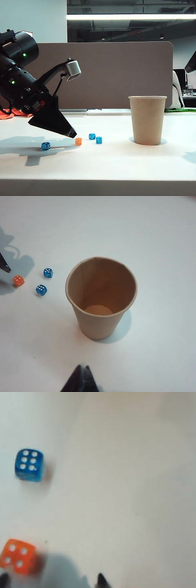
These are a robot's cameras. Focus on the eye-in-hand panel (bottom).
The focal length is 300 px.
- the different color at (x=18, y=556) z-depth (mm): 118
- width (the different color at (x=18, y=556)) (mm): 16
